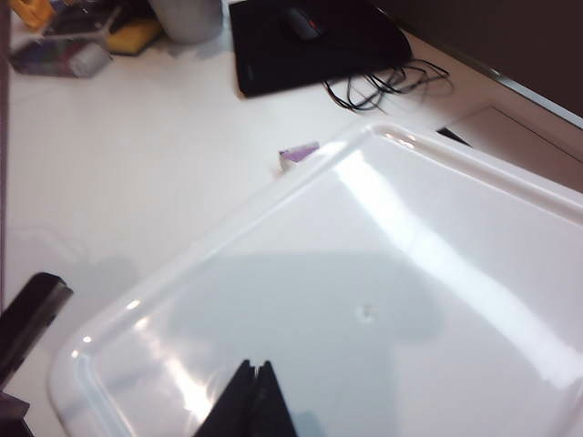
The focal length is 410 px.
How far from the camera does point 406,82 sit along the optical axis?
0.64 metres

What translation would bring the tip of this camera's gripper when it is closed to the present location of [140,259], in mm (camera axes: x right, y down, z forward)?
(-172, 11, 387)

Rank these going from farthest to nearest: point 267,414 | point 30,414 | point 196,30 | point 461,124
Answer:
point 196,30 > point 461,124 > point 30,414 > point 267,414

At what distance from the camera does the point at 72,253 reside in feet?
1.65

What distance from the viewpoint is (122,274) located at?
1.544ft

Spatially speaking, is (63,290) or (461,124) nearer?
(63,290)

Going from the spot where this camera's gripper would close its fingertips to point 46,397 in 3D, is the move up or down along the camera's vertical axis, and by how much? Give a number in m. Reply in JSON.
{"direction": "down", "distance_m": 0.130}

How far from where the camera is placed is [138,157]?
61.3 centimetres

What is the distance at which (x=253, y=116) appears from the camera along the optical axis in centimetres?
64.0

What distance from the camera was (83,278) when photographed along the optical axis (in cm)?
47.6

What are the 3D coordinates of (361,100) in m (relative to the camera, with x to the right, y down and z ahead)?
(0.097, -0.176, 0.626)

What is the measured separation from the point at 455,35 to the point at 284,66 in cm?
26.6

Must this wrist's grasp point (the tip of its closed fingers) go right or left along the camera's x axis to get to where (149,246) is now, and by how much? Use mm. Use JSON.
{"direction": "left", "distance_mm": 166}

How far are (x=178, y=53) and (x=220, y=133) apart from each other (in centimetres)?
30.1

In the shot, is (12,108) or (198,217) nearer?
(198,217)

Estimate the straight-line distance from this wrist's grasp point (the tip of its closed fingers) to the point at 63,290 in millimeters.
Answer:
140

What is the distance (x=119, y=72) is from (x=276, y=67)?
0.33 m

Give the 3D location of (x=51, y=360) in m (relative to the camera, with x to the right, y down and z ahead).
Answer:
(-0.242, 0.142, 0.411)

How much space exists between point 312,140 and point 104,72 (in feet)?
1.61

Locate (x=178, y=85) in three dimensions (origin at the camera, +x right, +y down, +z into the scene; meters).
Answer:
(-0.208, -0.234, 0.736)

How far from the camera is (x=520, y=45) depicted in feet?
1.74

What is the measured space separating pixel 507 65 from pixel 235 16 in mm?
531

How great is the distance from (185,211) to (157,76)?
36.9 centimetres

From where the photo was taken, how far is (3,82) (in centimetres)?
84.8

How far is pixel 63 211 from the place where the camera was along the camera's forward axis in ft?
1.83

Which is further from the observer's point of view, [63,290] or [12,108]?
[12,108]

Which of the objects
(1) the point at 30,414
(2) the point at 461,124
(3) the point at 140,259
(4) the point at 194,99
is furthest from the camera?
(4) the point at 194,99
